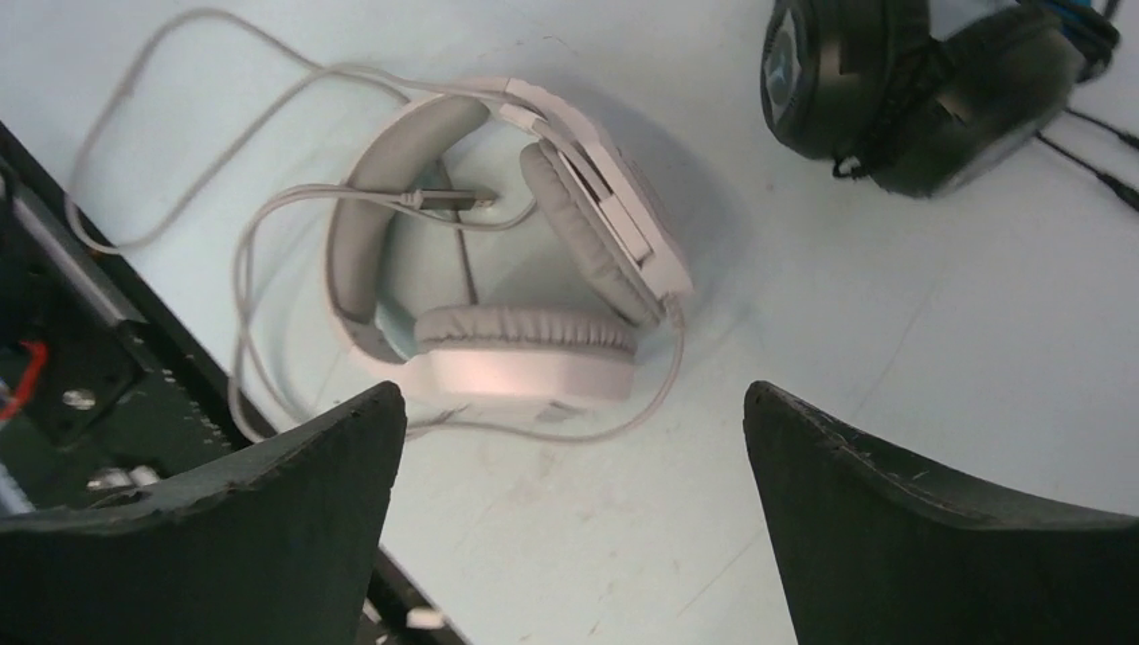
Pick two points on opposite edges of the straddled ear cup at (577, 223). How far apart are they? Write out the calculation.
Actual size ~ 10.7 cm
Endpoints: (526, 146), (645, 326)
Size in the image = sqrt((645 - 526)**2 + (326 - 146)**2) = 216 px
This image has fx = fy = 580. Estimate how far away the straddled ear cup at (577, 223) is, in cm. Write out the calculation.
Distance from the camera = focal length * actual size / size in the image = 580 * 10.7 / 216 = 28.7 cm
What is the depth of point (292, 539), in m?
0.09
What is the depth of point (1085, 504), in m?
0.31
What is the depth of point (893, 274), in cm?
33.9
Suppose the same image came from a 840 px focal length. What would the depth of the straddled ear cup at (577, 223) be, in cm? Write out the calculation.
Distance from the camera = focal length * actual size / size in the image = 840 * 10.7 / 216 = 41.6 cm
